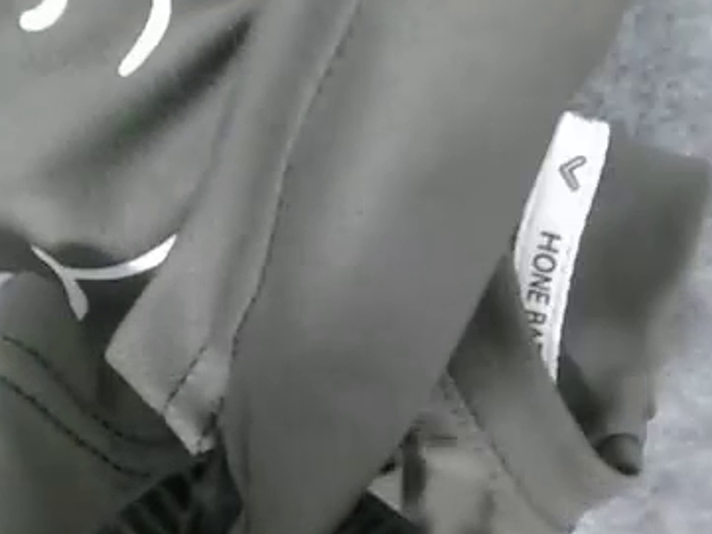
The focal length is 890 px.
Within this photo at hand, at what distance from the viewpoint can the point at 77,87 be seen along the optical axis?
13.7 centimetres

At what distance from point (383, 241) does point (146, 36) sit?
5.7 centimetres

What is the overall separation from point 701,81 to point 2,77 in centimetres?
11.5

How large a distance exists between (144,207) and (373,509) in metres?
0.063

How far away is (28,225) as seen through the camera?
0.144 m

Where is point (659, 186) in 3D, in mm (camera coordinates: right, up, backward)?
(53, 14, -161)

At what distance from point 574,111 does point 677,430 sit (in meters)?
0.070

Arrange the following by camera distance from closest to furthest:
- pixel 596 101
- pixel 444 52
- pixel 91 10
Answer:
1. pixel 444 52
2. pixel 91 10
3. pixel 596 101

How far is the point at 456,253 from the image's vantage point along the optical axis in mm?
107

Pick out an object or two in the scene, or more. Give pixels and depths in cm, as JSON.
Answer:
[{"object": "dark olive shirt", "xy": [26, 229], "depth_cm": 14.4}]

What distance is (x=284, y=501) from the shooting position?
0.366 ft

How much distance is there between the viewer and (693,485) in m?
0.188

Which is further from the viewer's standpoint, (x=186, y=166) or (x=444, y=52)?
(x=186, y=166)

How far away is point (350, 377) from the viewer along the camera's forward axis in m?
0.109

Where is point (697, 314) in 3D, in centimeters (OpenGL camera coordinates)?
(6.6, -0.9, -17.4)

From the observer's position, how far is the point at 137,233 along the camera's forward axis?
146mm

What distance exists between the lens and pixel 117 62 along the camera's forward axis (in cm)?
13.7

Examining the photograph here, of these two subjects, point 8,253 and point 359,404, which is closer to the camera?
point 359,404
